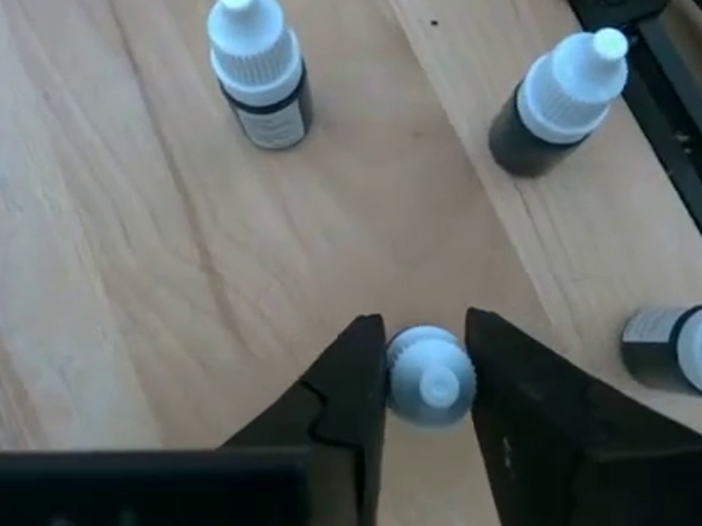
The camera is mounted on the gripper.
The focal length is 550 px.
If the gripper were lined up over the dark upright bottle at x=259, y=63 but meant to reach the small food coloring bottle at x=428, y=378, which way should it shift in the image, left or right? right
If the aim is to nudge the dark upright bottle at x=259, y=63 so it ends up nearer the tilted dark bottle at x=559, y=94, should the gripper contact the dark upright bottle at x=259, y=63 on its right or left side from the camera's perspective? left
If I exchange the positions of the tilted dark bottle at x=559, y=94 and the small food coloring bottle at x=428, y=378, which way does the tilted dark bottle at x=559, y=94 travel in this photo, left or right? left
